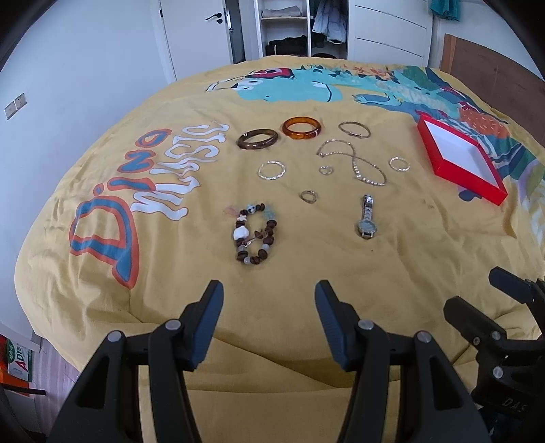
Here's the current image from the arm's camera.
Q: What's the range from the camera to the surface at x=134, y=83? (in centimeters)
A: 126.9
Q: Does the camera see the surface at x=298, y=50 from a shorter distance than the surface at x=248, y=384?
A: no
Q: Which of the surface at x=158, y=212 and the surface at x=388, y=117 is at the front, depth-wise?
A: surface at x=158, y=212
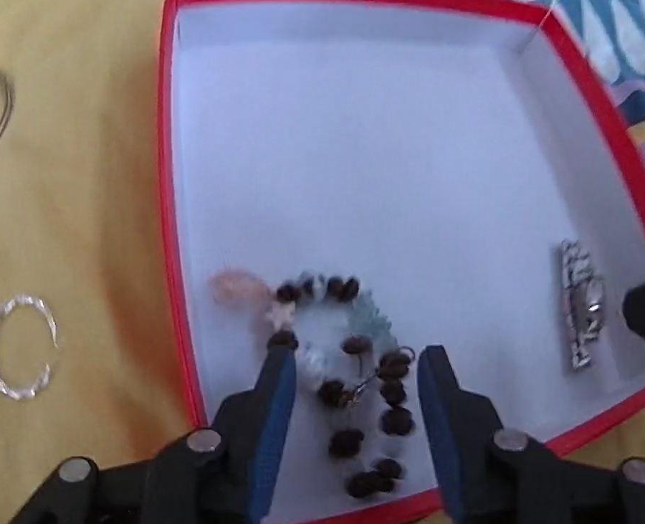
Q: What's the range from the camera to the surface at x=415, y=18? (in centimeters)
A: 19.6
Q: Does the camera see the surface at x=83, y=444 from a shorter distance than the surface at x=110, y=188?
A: yes
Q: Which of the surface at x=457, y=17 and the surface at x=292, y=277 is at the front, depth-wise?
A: surface at x=292, y=277
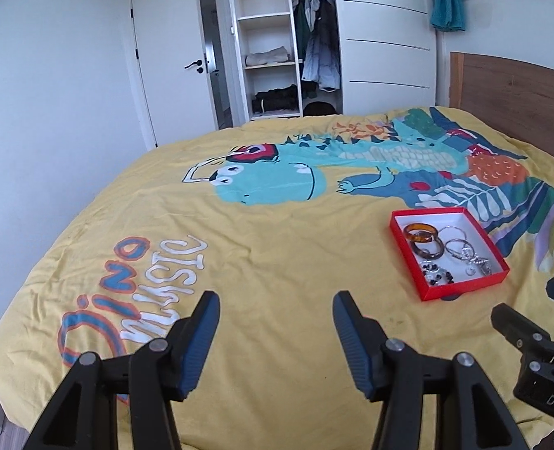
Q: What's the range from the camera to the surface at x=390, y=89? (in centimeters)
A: 143.8
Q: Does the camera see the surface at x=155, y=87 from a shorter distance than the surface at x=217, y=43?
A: no
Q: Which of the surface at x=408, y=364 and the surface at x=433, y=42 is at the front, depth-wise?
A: surface at x=408, y=364
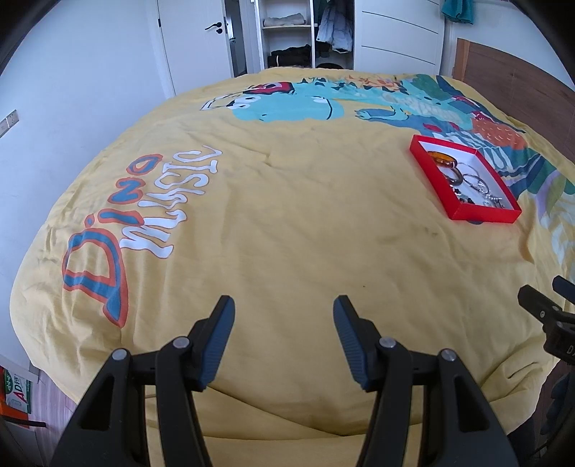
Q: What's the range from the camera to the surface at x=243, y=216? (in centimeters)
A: 28.4
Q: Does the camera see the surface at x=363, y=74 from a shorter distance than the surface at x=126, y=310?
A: no
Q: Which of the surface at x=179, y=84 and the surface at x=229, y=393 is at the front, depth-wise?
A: surface at x=229, y=393
